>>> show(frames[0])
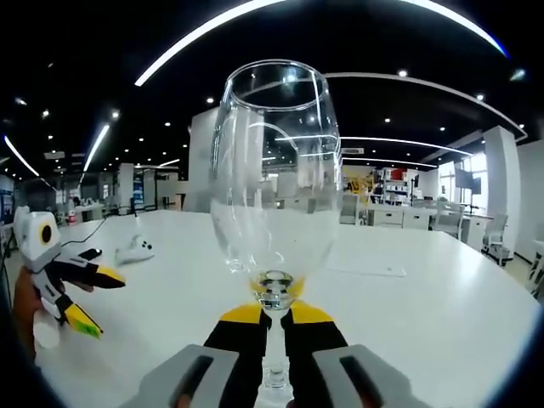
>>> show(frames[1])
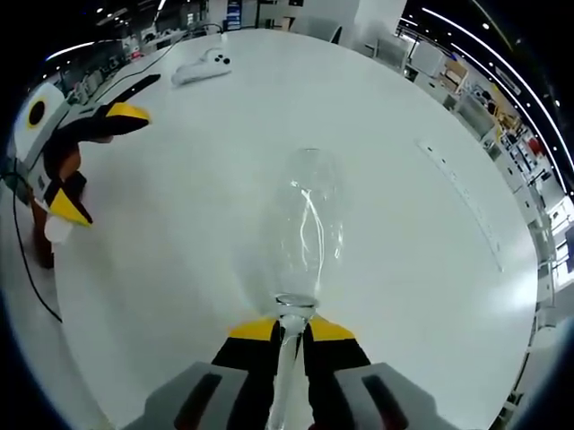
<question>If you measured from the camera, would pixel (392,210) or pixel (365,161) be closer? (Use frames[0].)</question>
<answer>Pixel (392,210).</answer>
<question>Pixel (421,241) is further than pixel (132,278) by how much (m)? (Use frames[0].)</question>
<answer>0.28 metres.</answer>
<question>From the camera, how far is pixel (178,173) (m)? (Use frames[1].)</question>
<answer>0.17 metres.</answer>
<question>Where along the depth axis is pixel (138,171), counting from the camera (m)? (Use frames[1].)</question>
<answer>0.17 metres.</answer>
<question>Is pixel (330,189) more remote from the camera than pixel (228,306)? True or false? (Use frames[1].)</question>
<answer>True.</answer>
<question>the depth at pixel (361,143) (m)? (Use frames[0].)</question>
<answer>4.80 metres.</answer>
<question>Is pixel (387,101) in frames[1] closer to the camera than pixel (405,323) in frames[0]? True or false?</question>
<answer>False.</answer>
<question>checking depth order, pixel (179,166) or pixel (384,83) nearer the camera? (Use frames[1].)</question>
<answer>Pixel (179,166).</answer>
